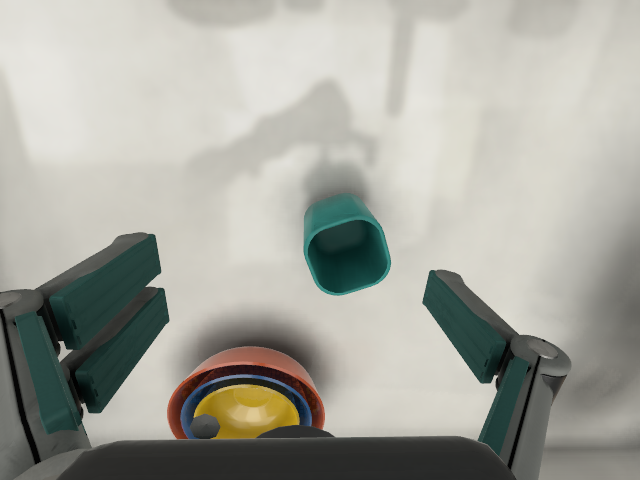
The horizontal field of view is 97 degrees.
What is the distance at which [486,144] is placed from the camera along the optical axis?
0.235m

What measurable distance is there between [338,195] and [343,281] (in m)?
0.071

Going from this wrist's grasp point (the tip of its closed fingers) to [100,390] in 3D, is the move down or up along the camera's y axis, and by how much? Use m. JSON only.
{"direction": "down", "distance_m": 0.027}

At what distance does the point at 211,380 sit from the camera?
0.249 m

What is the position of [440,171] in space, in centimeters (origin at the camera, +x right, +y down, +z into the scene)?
(10.3, -5.9, 24.1)

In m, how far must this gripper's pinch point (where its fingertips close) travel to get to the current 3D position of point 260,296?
0.160

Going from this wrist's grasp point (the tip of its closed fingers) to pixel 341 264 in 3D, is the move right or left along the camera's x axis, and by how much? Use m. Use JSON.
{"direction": "right", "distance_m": 0.028}

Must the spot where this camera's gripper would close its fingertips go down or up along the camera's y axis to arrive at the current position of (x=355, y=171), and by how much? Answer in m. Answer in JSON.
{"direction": "up", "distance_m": 0.078}

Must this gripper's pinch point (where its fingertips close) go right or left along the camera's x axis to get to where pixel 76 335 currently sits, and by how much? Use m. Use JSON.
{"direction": "left", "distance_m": 0.058}

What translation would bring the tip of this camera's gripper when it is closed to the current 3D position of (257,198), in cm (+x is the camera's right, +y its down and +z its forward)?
(-4.4, -5.5, 11.1)

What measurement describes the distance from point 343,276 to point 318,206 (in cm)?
5.8

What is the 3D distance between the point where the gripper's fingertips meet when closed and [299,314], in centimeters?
16.9

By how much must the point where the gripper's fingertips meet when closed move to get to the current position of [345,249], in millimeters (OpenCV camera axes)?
(33, -11, 126)

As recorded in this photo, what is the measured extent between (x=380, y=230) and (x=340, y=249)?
0.080 meters

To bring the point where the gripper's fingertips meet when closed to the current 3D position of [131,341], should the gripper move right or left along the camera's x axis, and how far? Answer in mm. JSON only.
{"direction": "left", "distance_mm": 60}

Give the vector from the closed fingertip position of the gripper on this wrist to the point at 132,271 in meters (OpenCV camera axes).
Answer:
(-0.059, -0.008, -0.028)

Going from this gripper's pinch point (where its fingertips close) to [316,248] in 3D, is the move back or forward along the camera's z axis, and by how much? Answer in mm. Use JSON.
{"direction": "forward", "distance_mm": 120}

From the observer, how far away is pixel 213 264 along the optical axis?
264 mm

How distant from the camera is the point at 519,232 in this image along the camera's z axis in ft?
0.876

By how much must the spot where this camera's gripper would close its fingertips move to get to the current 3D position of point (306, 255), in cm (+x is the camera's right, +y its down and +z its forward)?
(0.1, -1.0, 5.7)
